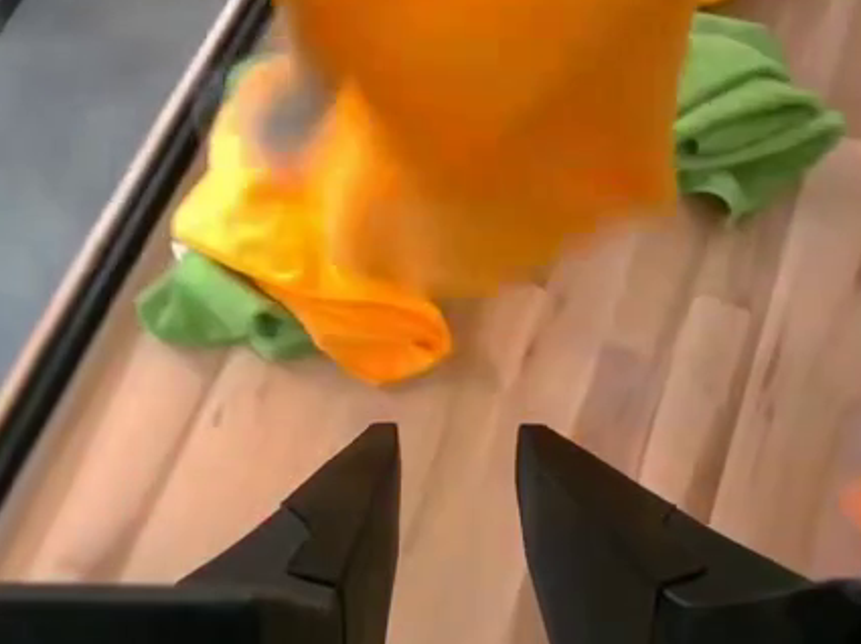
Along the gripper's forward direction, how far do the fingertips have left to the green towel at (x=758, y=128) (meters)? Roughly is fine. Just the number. 0.33
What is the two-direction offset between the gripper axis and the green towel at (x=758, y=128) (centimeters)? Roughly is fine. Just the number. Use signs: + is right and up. (21, 4)
